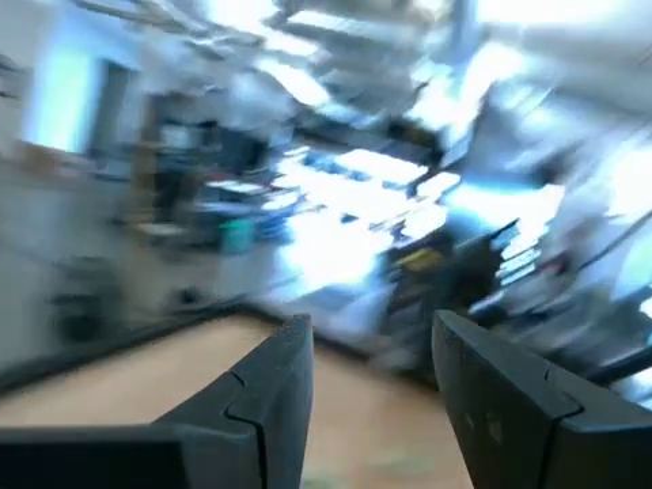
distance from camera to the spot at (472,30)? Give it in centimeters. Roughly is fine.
About 375 cm.
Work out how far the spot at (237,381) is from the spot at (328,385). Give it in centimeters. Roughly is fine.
About 60 cm.
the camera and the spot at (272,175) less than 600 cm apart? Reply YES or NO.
YES.
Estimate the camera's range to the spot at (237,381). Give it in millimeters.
About 70 mm.
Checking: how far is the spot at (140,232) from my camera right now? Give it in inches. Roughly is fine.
About 174 in.
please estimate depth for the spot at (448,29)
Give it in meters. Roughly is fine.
About 3.81 m.
